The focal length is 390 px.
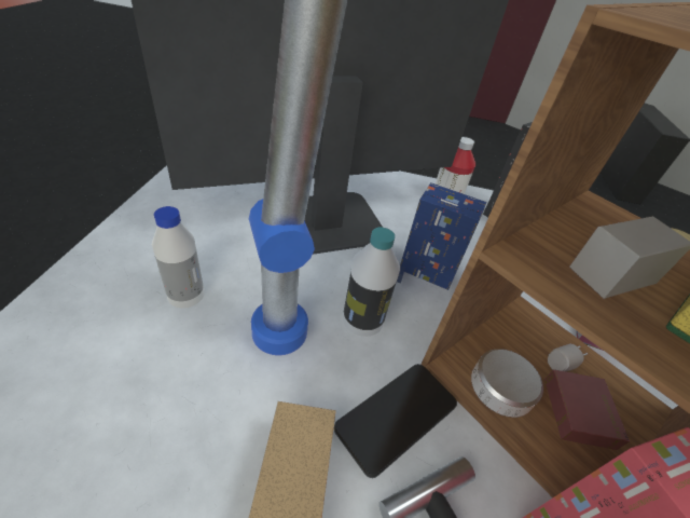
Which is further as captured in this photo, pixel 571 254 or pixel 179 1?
pixel 179 1

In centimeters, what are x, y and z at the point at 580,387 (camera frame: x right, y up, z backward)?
(31.3, -17.1, -51.2)

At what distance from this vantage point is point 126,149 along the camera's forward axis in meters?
2.321

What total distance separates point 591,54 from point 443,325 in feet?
1.024

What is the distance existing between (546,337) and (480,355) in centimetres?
12.6

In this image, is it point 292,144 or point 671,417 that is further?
point 671,417

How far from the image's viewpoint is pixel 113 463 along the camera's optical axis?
16.32 inches

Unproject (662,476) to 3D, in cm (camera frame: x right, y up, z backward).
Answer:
(21.7, -14.8, -26.3)

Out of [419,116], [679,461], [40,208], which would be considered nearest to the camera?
[679,461]

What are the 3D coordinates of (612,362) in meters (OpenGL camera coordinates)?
(0.415, -0.159, -0.596)

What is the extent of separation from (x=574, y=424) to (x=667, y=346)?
189 millimetres

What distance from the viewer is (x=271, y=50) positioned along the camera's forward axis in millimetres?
517

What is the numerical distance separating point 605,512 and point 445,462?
0.594 ft

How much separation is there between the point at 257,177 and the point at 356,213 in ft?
0.743

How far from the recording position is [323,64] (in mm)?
304

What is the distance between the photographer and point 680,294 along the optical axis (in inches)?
15.18

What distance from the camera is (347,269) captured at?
677 mm

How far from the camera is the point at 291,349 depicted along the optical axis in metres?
0.529

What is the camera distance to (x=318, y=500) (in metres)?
0.361

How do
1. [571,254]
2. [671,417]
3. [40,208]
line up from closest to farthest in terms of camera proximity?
[571,254] < [671,417] < [40,208]

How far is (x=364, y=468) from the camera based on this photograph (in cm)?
43.3

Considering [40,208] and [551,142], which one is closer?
[551,142]

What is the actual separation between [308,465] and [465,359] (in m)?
0.279
